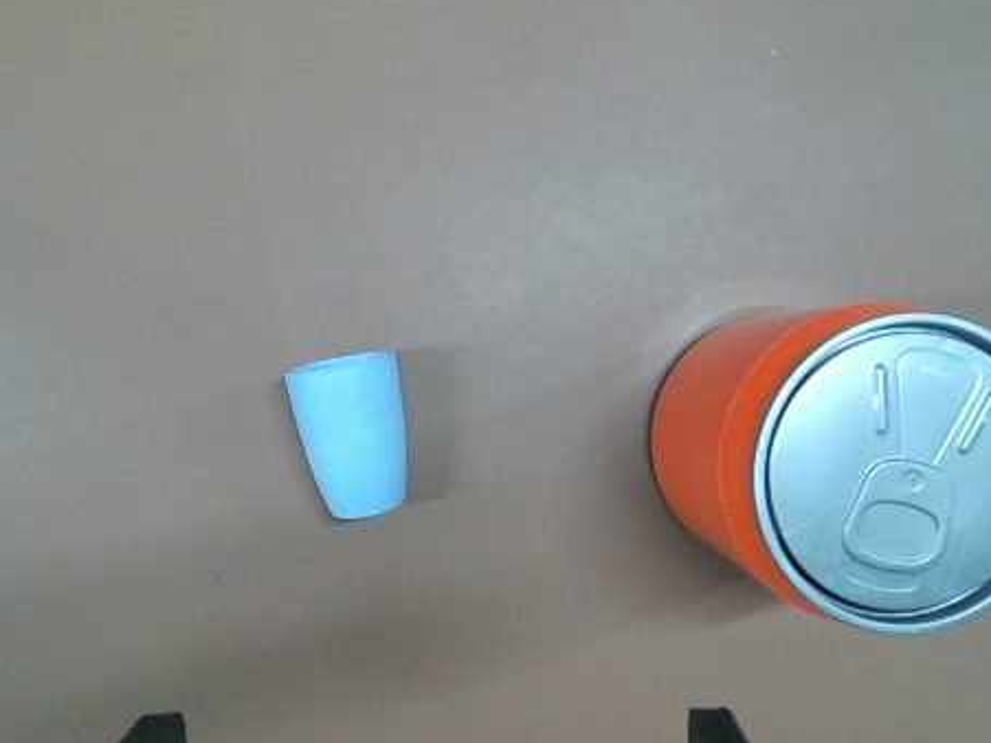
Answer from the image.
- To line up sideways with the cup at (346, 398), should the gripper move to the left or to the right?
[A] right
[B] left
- B
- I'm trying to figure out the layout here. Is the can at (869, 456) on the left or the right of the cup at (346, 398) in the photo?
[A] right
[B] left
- A
